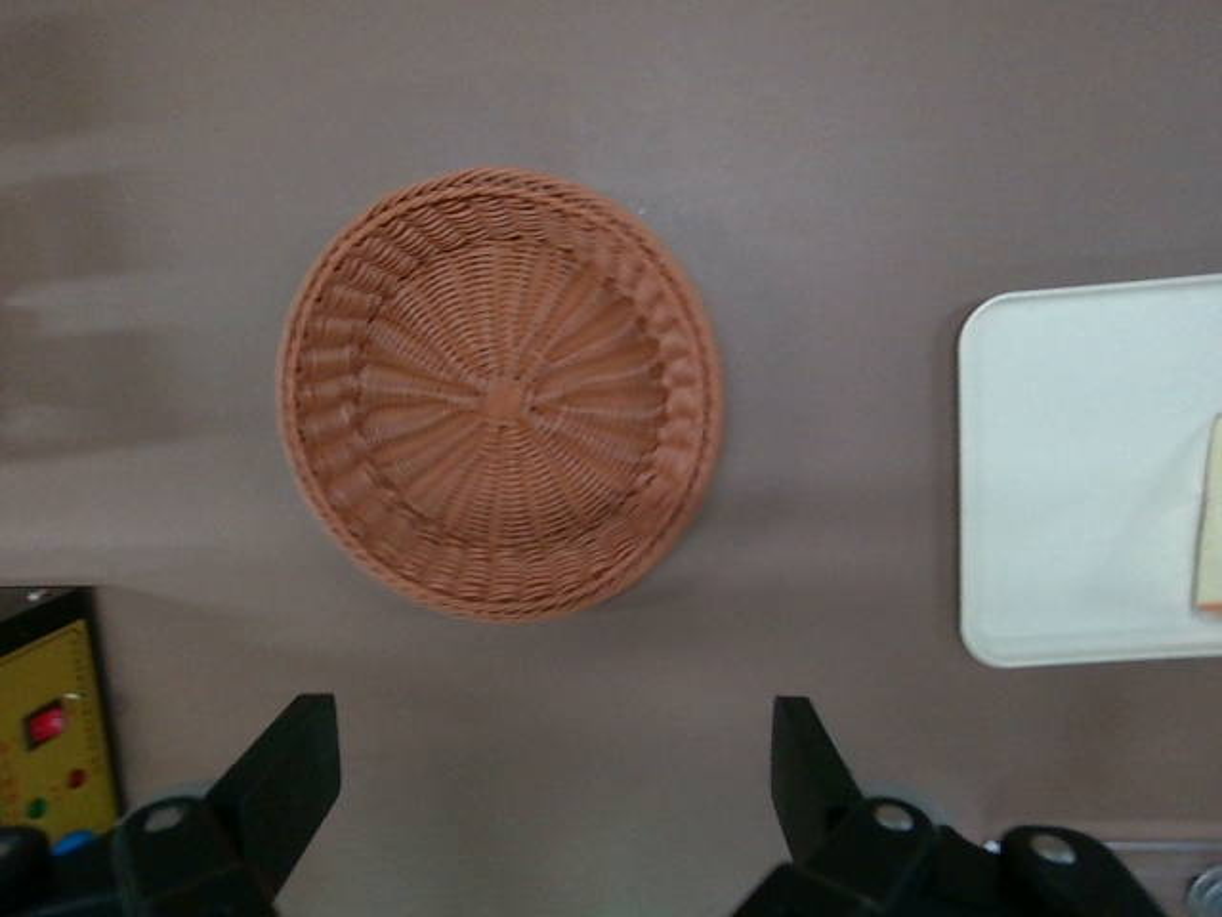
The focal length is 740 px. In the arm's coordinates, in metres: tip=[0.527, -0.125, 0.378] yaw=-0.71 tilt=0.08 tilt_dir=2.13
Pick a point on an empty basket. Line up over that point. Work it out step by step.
Empty basket: pixel (501, 392)
Where the gripper would land: (634, 469)
Error right in the picture ≈ -0.094 m
Error up in the picture ≈ 0.054 m
Picture right, in the arm's axes = (cos(yaw), sin(yaw)) = (cos(-0.71), sin(-0.71)) = (0.758, -0.652)
Picture up, in the arm's axes = (-sin(yaw), cos(yaw)) = (0.652, 0.758)
Move = error right × picture right + error up × picture up = -0.094 × (0.758, -0.652) + 0.054 × (0.652, 0.758) = (-0.036, 0.102) m
Goal = tip + move = (0.527, -0.125) + (-0.036, 0.102) = (0.491, -0.023) m
Distance to move = √((-0.036)² + 0.102²) = 0.108 m
Already lined up (within 0.02 m)? 0.108 ≥ 0.02, so no
